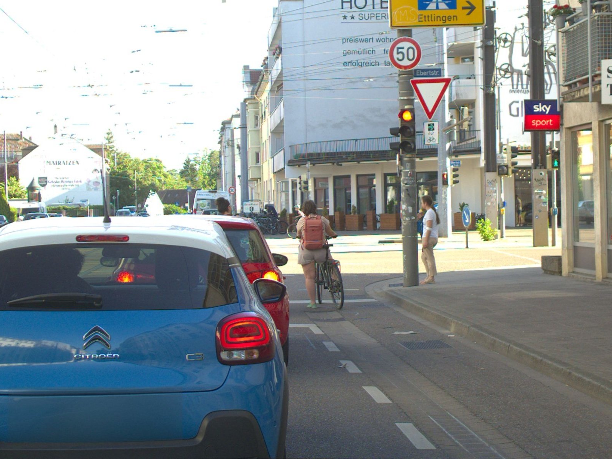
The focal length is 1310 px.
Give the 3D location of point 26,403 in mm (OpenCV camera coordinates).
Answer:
(-1170, 724, 5478)

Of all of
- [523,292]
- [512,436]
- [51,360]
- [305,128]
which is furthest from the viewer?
[305,128]

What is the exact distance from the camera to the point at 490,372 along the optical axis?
1202cm

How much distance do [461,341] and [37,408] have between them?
32.5ft

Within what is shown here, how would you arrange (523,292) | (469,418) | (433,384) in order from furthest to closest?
(523,292), (433,384), (469,418)

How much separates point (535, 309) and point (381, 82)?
190 ft

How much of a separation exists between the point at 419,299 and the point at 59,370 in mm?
14533

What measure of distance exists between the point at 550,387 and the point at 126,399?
20.4ft

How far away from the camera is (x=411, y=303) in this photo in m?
20.2

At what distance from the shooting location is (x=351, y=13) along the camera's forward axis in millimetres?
73922

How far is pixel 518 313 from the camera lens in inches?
656

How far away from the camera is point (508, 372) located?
39.6 feet

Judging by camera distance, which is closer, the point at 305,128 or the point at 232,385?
the point at 232,385

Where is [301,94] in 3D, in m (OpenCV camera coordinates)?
(-0.23, -7.58, 74.01)

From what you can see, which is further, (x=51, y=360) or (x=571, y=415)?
(x=571, y=415)

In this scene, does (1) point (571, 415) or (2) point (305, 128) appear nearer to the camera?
(1) point (571, 415)

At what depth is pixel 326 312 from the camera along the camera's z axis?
19.9 meters

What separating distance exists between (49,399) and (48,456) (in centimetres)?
24

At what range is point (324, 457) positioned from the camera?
815 centimetres

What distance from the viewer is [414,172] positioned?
69806 mm

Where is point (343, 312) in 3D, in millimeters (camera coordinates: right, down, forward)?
(567, 1240, 19777)

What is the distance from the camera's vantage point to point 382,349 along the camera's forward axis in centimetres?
1474

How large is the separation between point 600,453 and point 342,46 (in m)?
66.8
